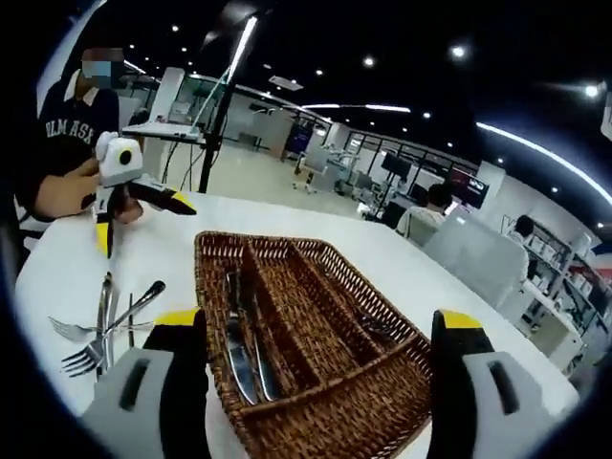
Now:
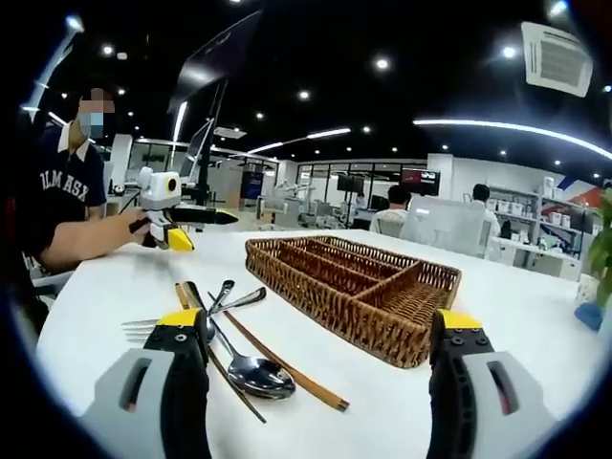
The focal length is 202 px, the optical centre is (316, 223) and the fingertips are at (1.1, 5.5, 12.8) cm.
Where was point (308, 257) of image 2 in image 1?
[259, 285]
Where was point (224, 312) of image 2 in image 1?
[129, 332]
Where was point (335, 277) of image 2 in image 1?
[273, 341]
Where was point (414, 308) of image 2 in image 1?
[364, 413]
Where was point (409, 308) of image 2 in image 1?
[357, 411]
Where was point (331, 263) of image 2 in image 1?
[278, 312]
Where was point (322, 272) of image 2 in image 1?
[265, 319]
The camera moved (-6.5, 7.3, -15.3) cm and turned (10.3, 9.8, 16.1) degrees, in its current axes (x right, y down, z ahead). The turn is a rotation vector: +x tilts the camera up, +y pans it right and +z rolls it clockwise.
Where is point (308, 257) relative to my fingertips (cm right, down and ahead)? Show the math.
In image 1: (259, 285)
Lens distortion: small
Corrected for the turn = (259, 285) rotated by (-10.3, -9.8, -16.1) degrees = (242, 354)
Disparity in y = 354 - 257 = 97 px
Pixels from centre = 354 - 223 = 131 px
Depth = (focal length · move down - pixels from centre · move ahead) / disparity = (202 · 7.3 - 131 · (-15.3)) / 97 = (1474.6 - (-2004.3)) / 97 = 3478.9 / 97 = 35.9 cm
Right of the camera = (x - centre x) · depth / focal length = (308 - 316) · 35.9 / 202 = -1.4 cm
Down from the camera = (y - centre y) · depth / focal length = (257 - 223) · 35.9 / 202 = 6.0 cm
From the fingertips = (right, down, depth) - fingertips = (-1.4, 6.0, 35.9) - (1.1, 5.5, 12.8) = (-2.5, 0.5, 23.1) cm
Between the fingers? no
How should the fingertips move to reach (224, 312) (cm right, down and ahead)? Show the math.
In image 1: (129, 332)
Lens distortion: too large to triangulate
Estimated depth ≈ 21.2 cm
Right of the camera ≈ -11.4 cm
Down from the camera ≈ 10.9 cm
From the fingertips = (right, down, depth) - fingertips = (-11.4, 10.9, 21.2) - (1.1, 5.5, 12.8) = (-12.5, 5.4, 8.4) cm
Between the fingers? no
